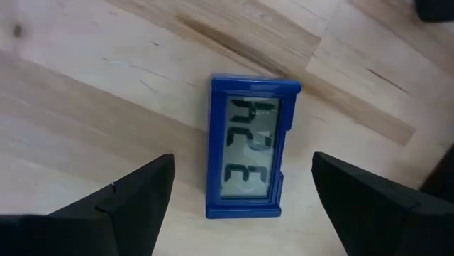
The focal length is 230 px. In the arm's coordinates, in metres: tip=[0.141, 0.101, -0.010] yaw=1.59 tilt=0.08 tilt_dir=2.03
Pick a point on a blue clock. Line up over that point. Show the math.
Blue clock: at (252, 100)
Going straight down, the gripper lands at: (248, 166)
Error right in the image ≈ 0.000 m
Error up in the image ≈ 0.032 m
Image right, in the arm's axes = (cos(yaw), sin(yaw)) = (cos(1.59), sin(1.59)) = (-0.019, 1.000)
Image up, in the arm's axes = (-sin(yaw), cos(yaw)) = (-1.000, -0.019)
Move = error right × image right + error up × image up = 0.000 × (-0.019, 1.000) + 0.032 × (-1.000, -0.019) = (-0.032, -0.001) m
New position = tip + move = (0.141, 0.101) + (-0.032, -0.001) = (0.109, 0.100) m
Length of the move = √((-0.032)² + (-0.001)²) = 0.032 m
Lined up to begin with (within 0.02 m)? 0.032 ≥ 0.02, so no
